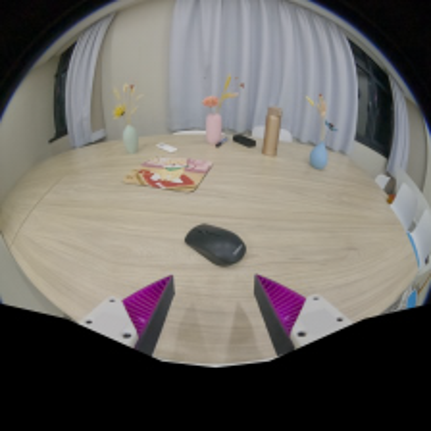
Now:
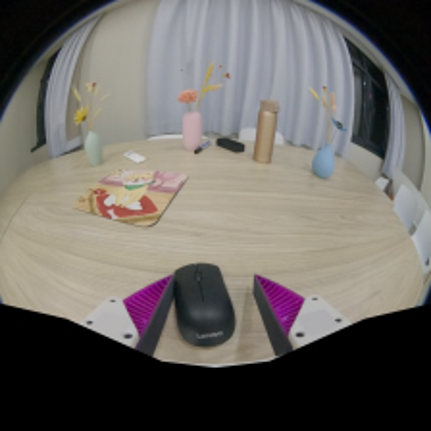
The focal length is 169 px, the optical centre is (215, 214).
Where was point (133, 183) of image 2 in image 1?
[172, 166]
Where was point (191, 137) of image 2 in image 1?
[213, 134]
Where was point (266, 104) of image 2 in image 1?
[272, 110]
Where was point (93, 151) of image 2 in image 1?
[130, 141]
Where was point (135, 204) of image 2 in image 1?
[177, 179]
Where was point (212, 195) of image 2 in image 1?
[231, 175]
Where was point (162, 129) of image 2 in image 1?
[183, 125]
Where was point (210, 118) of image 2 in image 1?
[226, 116]
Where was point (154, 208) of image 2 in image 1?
[192, 182]
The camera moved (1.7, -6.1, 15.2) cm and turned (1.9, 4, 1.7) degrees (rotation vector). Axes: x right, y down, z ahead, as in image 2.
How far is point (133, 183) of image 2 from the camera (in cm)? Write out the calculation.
Match in image 1: (172, 166)
Lens distortion: too large to triangulate
Depth by eye ≈ 38.3 cm
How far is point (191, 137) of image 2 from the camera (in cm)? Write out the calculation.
Match in image 1: (213, 134)
Lens distortion: too large to triangulate
Depth by eye ≈ 55.6 cm
